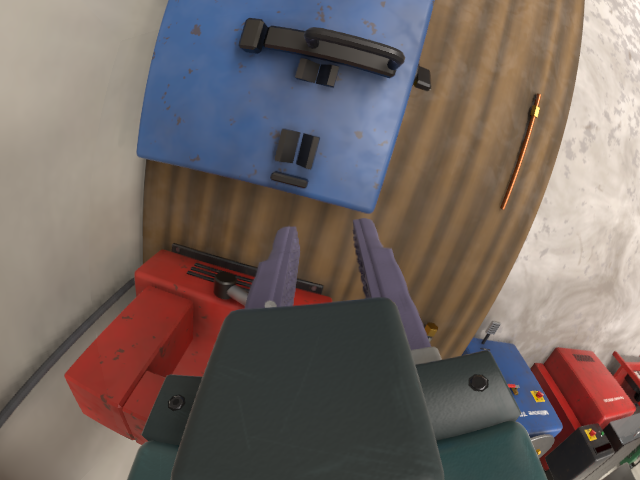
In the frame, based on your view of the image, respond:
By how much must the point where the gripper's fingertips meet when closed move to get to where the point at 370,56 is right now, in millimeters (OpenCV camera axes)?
(45, -174, 74)

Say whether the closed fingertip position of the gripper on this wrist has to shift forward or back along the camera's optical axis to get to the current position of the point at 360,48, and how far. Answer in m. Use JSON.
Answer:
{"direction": "forward", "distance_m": 0.039}

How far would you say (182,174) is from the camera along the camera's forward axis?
42.3 cm

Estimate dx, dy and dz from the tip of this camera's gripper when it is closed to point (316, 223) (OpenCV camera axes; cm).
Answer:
(-0.9, -2.2, 27.2)

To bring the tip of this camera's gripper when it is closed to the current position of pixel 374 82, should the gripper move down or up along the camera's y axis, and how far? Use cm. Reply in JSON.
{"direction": "up", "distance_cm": 16.1}

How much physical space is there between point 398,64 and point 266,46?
130mm

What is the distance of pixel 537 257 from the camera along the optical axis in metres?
1.359

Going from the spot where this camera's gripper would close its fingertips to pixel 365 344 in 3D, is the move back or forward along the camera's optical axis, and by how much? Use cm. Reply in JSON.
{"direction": "back", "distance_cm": 12.8}

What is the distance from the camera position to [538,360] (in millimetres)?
1656

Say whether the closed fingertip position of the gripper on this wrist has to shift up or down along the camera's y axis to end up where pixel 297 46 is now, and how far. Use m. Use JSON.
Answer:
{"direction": "up", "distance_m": 0.186}

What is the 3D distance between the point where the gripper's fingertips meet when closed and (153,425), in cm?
13.4

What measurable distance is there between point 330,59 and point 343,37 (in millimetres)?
49

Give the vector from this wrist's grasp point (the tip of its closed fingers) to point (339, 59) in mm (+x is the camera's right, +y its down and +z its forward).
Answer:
(15, -172, 78)

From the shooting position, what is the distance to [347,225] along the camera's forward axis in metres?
0.439

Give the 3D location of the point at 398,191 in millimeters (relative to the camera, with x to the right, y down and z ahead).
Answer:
(114, -71, 414)

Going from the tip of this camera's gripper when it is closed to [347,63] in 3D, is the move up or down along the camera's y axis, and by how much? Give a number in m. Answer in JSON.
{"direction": "up", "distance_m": 0.169}

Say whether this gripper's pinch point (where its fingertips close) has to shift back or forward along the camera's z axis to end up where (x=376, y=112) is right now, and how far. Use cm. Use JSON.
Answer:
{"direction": "forward", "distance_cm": 11.6}

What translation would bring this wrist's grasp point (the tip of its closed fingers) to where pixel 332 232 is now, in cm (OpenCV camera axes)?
(1.5, -0.9, 27.6)

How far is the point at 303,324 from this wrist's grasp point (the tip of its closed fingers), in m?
0.124

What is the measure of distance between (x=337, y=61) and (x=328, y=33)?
1.94 inches
